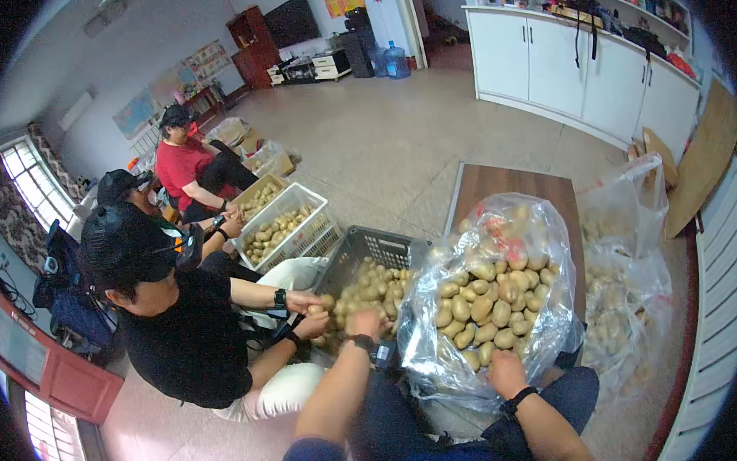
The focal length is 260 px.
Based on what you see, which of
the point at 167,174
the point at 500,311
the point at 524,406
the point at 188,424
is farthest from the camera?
the point at 167,174

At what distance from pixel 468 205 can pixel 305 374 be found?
79.9cm

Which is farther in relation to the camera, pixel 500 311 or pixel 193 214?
pixel 193 214

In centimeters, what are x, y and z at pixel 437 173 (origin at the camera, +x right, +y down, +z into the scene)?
(40.4, -33.4, 145.6)

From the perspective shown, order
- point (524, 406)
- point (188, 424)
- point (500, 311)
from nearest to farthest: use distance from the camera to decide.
point (524, 406), point (500, 311), point (188, 424)

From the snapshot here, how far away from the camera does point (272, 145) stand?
1.877 m

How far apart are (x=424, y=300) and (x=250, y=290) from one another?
1.692ft

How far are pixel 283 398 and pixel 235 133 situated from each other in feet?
7.195

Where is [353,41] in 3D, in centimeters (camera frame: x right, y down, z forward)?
(-19.9, -260.8, 286.1)

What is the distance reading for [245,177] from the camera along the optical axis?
1600 mm

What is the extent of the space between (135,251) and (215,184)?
124.1 centimetres

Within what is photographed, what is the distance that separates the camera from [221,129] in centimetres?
208.2

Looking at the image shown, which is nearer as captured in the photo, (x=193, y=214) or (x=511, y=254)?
(x=511, y=254)

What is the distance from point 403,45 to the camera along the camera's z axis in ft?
8.496

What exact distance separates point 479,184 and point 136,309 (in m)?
1.177

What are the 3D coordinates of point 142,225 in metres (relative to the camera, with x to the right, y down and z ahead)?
(-0.419, -0.010, 0.343)

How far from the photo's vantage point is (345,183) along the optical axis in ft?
5.201

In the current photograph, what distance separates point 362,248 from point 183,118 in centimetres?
442.2

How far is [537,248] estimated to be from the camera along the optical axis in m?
0.624

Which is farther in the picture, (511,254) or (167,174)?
(167,174)

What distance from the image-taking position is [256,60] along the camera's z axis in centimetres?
386.9

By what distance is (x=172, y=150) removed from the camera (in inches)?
45.06

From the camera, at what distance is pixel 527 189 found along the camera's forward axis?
0.923 m
